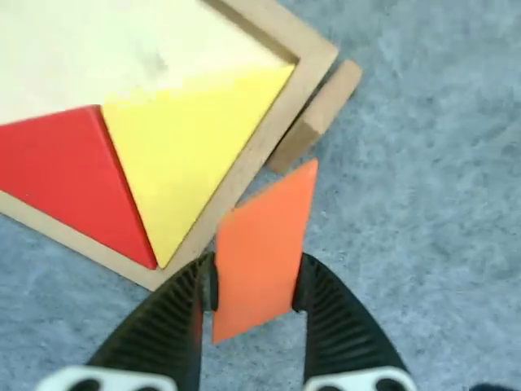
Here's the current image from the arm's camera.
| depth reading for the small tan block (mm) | 118 |
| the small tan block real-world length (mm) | 46 |
